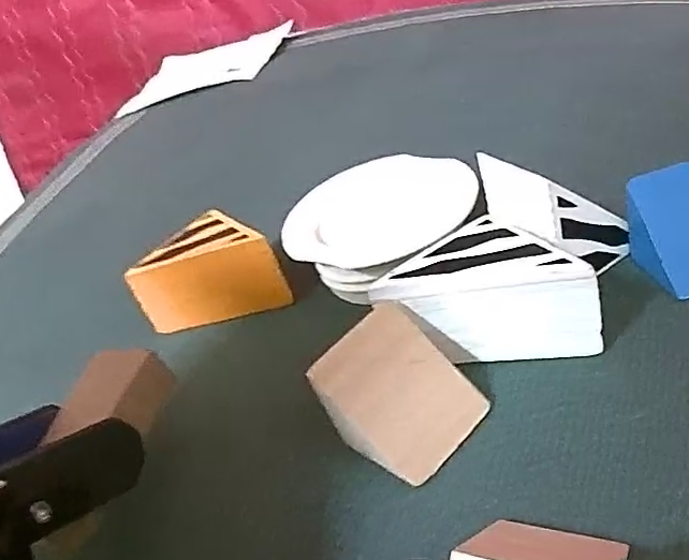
estimated depth of point (330,447) (mm):
172
estimated depth of point (88,115) (mm):
772
estimated depth of point (589,550) (mm):
109
estimated depth of point (66,367) (mm):
255
estimated depth of point (664,503) (mm):
124
estimated depth of point (116,28) (mm):
681
